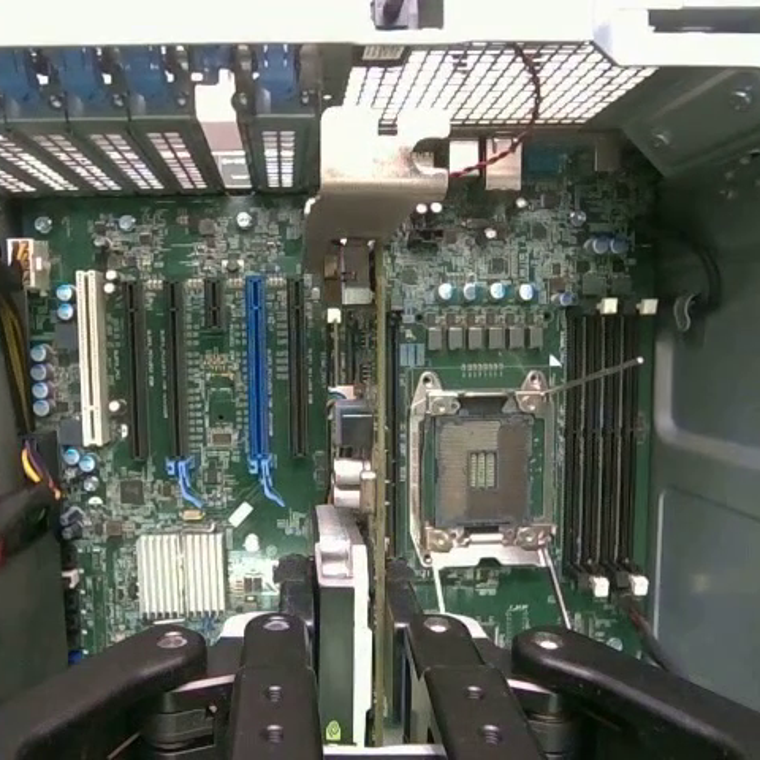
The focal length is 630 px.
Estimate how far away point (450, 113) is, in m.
0.260
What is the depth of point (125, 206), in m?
0.313
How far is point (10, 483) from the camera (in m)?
0.306
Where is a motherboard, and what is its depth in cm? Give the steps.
Pixel: (205, 395)
Edge pixels: (35, 403), (650, 396)
Apparent span = sqrt((650 - 35)**2 + (403 - 396)**2) = 615 px
Real span ~ 31.8 cm
Distance from the camera = focal length * real span / apparent span = 630 * 31.8 / 615 = 32.6 cm
